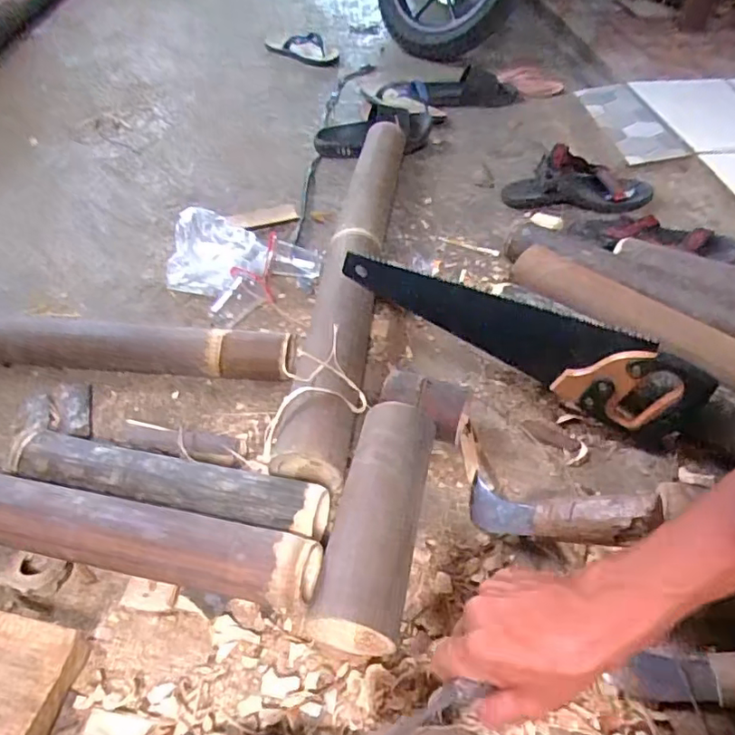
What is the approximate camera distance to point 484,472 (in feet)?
2.132

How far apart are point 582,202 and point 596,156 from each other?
0.179 meters

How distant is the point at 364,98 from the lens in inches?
56.65

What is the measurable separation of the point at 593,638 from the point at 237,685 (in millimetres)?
310

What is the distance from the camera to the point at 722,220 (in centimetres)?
99.8

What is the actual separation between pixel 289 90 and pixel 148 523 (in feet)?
4.252

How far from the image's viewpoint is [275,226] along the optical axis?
1012mm

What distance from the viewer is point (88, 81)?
5.026ft

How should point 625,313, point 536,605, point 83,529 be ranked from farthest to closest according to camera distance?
point 625,313 → point 83,529 → point 536,605

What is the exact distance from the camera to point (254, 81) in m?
1.523

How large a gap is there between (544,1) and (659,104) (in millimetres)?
1221

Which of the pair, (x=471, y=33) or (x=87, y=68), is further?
(x=471, y=33)

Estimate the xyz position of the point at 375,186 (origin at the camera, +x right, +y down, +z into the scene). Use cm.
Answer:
(1.3, -31.6, 99.3)

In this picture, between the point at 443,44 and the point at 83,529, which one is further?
the point at 443,44

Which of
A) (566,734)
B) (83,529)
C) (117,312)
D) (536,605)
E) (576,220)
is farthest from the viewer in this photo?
(576,220)

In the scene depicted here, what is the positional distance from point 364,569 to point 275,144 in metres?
1.050

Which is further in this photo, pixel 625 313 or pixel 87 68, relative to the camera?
pixel 87 68

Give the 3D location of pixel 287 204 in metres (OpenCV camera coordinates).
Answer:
(-0.148, -0.302, 1.055)

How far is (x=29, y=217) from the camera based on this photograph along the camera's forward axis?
103.7 cm

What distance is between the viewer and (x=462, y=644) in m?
0.378

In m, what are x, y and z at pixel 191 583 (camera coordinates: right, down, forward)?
(-0.155, 0.190, 0.501)

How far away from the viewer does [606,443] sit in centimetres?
68.5

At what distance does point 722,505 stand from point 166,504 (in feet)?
1.554
